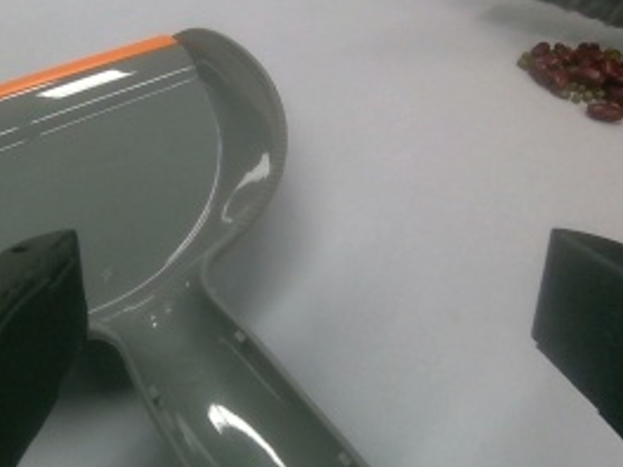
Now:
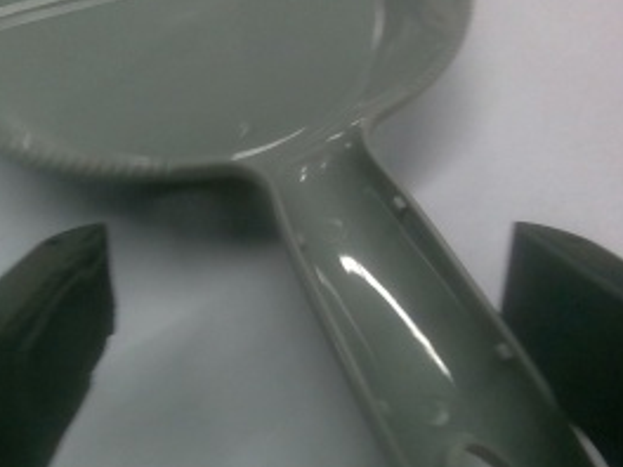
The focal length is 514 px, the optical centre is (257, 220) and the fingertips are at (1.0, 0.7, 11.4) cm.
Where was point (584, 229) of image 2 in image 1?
[413, 335]
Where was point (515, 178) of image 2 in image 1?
[353, 292]
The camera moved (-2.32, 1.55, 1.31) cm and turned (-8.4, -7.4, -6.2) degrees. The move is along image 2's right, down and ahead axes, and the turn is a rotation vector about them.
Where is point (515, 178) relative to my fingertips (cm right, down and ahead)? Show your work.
Same point in image 1: (353, 292)
Lens distortion: small
Without the rotation = (353, 292) rotated by (8.4, 7.4, 6.2) degrees = (418, 231)
Shift in x = 418 − 515 = -97 px
Pixels from centre = 418 − 257 = 161 px
Depth = (focal length × move right − pixels from centre × move ahead) ÷ shift = (514 × (-2.32) − 161 × 1.31) ÷ (-97) = (-1192.48 − 210.91) ÷ (-97) = -1403.39 ÷ (-97) = 14.5 cm
Right of the camera = (x − centre x) × depth ÷ focal length = (515 − 257) × 14.5 ÷ 514 = 7.3 cm
Down from the camera = (y − centre y) × depth ÷ focal length = (178 − 220) × 14.5 ÷ 514 = -1.2 cm
From the fingertips = (right, down, depth) − fingertips = (7.3, -1.2, 14.5) − (1.0, 0.7, 11.4) = (6.3, -1.9, 3.1) cm
Is that point where the fingertips would close? no
